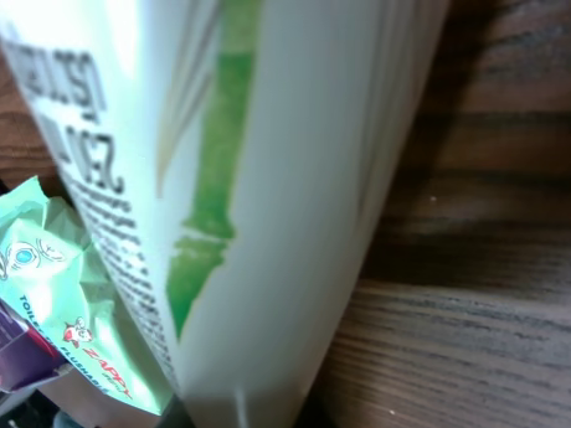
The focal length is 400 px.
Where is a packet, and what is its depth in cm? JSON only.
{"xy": [50, 279], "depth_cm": 16.4}
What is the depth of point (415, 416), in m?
0.11
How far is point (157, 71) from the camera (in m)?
0.04
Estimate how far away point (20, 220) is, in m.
0.16
